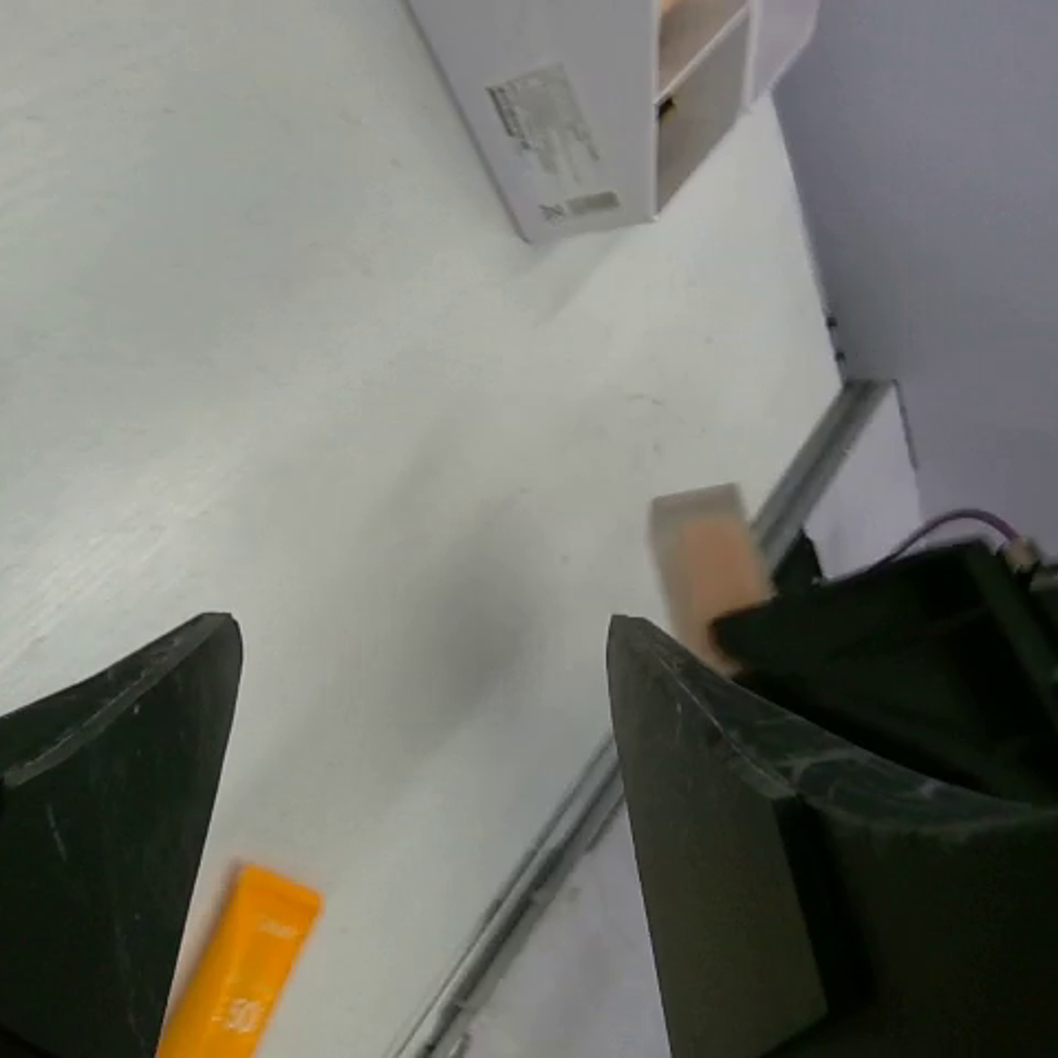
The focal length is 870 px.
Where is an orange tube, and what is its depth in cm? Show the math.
Position in the image: (219, 1019)
Edges: (202, 958), (278, 993)
Size in the image = √((278 - 202)² + (993 - 958)²) = 84 px
Actual size ≈ 3.2 cm
Depth = focal length · actual size / size in the image = 870 · 3.2 / 84 = 33.1 cm
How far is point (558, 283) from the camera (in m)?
0.428
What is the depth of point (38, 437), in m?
0.267
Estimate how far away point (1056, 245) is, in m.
0.577
